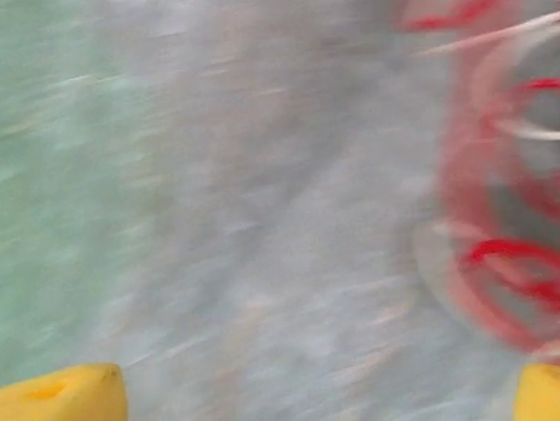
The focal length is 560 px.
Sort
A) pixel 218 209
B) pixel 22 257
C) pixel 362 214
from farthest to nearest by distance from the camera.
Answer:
pixel 22 257 > pixel 218 209 > pixel 362 214

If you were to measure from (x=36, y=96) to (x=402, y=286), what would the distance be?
14.8cm

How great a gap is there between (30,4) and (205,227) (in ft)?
0.35

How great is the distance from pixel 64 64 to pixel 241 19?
75mm

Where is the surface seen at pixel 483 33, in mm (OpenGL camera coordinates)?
(47, 40, -122)

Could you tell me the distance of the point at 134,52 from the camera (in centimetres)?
17.8

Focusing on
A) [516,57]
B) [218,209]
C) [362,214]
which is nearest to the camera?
[516,57]

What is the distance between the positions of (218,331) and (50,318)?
8.0 cm

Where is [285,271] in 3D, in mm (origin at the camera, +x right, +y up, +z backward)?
(2, -17, -160)

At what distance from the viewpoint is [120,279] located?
0.20 m

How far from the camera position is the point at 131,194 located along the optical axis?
0.614 ft

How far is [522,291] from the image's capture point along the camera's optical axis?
12.7cm

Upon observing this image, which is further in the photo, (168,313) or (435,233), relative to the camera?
(168,313)

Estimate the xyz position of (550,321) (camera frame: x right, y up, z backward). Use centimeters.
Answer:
(6.2, -2.5, -12.5)

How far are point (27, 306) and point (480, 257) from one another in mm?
176

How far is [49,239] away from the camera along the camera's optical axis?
213 millimetres

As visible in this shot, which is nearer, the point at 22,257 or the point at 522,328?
the point at 522,328

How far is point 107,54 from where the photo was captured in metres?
0.18

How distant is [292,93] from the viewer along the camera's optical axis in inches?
5.93

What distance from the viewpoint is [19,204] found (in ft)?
0.72

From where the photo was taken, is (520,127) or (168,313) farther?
(168,313)

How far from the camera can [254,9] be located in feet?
0.50

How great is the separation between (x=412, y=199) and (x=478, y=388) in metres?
0.05
